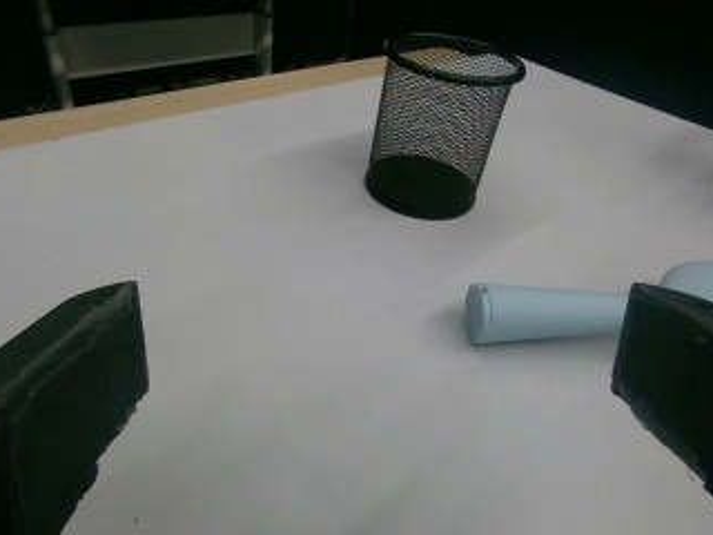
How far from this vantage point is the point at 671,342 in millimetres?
79

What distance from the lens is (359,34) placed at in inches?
65.06

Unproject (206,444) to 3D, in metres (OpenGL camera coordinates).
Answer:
(-0.061, -0.071, -0.191)

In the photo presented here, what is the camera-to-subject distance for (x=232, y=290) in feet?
0.848

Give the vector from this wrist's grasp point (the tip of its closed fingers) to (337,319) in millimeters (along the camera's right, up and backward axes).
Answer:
(-15, -20, -141)

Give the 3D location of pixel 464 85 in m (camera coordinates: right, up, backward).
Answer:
(0.061, 0.104, -0.278)

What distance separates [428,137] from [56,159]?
0.843ft

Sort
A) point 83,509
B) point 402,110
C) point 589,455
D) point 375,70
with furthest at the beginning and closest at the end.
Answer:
point 375,70
point 402,110
point 589,455
point 83,509

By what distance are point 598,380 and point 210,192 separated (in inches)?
10.18

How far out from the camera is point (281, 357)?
0.230 metres

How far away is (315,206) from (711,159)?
0.418 metres

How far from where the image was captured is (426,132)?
301 millimetres

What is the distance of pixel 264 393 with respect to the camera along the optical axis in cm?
21.3

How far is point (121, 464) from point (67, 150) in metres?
0.256

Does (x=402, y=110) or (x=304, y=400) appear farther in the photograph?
(x=402, y=110)

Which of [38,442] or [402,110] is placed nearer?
[38,442]

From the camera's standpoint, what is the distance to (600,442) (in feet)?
0.728

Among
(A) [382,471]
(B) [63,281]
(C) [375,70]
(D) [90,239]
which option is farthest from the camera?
(C) [375,70]

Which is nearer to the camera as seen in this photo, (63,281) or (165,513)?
(165,513)

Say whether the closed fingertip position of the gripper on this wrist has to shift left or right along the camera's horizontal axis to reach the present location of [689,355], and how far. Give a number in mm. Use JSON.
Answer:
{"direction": "right", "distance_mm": 47}

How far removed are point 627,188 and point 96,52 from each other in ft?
5.436

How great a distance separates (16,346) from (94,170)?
12.02 inches

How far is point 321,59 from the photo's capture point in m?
2.202

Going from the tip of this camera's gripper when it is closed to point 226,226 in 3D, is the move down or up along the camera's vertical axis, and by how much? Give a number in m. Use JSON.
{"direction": "up", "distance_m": 0.033}

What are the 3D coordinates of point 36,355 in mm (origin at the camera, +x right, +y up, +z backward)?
(-41, -11, -61)

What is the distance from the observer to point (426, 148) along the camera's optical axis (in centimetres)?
30.7

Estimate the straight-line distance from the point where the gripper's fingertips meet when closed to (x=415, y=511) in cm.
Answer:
11.2
